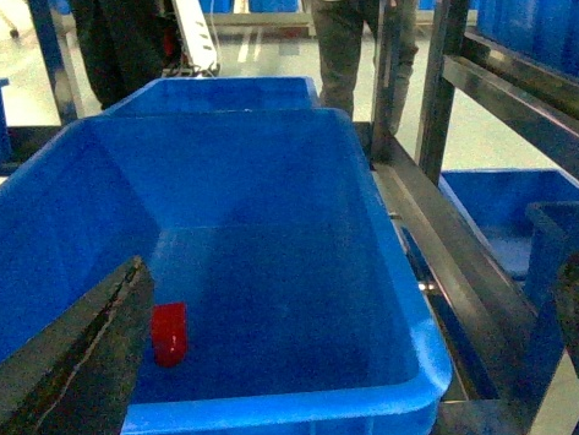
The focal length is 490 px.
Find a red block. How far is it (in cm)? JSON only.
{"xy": [168, 333], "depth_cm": 44.2}
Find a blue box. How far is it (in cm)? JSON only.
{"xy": [278, 420], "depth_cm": 21.6}
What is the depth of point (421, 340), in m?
0.256
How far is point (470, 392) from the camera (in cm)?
49.1
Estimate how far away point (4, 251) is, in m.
0.408
